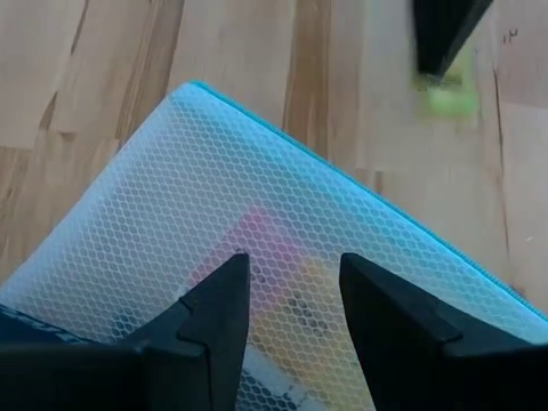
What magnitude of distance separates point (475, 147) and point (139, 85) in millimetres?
201

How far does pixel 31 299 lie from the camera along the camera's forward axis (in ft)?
0.533

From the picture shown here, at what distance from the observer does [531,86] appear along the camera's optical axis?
238 mm

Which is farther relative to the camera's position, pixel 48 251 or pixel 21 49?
pixel 21 49

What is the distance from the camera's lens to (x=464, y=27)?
0.537 feet

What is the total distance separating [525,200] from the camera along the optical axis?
0.218 m

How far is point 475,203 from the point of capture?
214 millimetres

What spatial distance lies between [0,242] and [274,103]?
16.2 cm

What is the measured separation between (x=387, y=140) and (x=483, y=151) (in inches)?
2.34

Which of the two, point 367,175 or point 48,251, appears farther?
point 367,175

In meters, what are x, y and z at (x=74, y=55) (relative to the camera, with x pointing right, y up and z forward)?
(-0.115, 0.087, 0.210)

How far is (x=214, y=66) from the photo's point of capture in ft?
0.715

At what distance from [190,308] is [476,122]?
8.75 inches

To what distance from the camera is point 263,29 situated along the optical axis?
0.228 m

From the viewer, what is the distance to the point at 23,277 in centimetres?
16.7

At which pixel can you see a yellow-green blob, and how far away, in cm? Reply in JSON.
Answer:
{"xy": [446, 94], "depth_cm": 23.0}

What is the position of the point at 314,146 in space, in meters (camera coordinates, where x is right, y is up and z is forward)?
(0.023, 0.033, 0.212)
